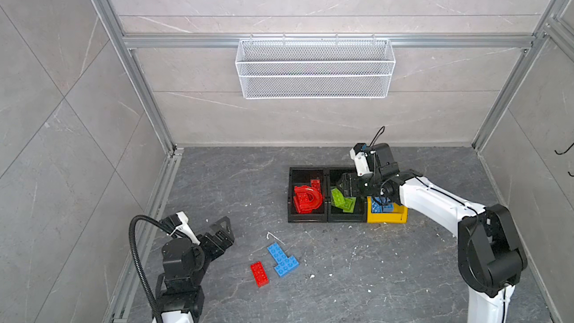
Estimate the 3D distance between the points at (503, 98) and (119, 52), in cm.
121.0
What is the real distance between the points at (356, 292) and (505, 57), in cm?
83.8
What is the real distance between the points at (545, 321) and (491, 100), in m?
0.69
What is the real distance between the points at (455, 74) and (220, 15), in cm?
74.2
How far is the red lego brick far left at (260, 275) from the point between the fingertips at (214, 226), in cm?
18.8
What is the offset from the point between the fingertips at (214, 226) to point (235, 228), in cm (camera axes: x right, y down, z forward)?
2.0, 3.1, 16.4
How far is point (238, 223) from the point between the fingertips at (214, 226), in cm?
17.6
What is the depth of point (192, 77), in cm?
104.4
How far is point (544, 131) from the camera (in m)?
0.94
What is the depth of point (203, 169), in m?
1.16
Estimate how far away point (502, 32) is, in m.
0.93
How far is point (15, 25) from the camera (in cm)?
61.6
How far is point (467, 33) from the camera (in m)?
0.94
